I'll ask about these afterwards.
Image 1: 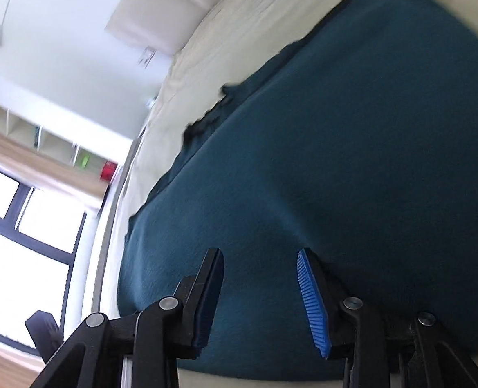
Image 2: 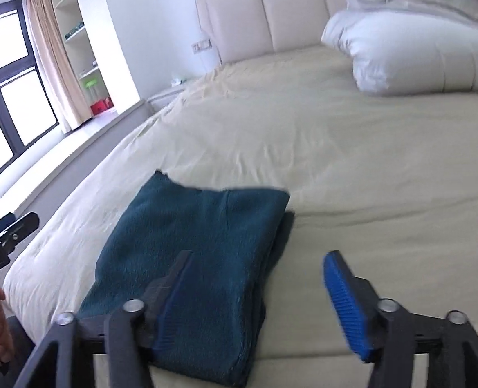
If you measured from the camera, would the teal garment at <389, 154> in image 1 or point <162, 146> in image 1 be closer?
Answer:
The teal garment at <389, 154> in image 1.
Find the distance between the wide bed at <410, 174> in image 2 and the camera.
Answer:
12.1 inches.
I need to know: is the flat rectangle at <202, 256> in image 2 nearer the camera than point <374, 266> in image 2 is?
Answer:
No.
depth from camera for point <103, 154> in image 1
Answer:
80.1 inches.
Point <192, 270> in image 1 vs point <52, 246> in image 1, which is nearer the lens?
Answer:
Point <192, 270> in image 1.
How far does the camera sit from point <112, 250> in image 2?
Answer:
12.0 inches.
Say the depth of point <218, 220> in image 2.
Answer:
12.3 inches.
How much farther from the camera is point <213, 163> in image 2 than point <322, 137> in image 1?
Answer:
14.5 inches.
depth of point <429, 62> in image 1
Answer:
3.3 inches.
